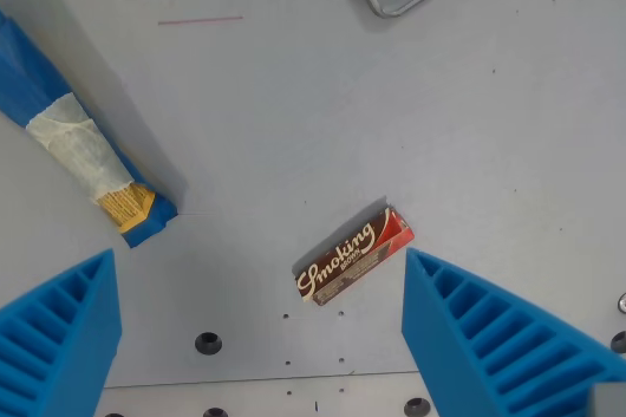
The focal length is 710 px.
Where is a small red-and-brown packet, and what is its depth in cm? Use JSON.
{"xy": [353, 260], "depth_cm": 42.5}
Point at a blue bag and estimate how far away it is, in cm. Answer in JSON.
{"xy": [60, 119], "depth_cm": 37.8}
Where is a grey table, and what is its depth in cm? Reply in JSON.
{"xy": [265, 125], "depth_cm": 41.2}
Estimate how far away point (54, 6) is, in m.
0.38
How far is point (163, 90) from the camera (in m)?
0.40
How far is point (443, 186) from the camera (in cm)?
43.0
